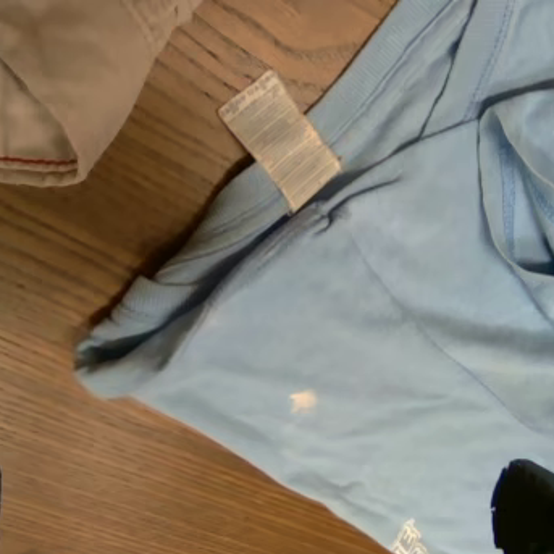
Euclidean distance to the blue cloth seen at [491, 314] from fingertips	195 mm
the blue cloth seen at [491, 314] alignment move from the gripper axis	116 mm right; 47 mm down
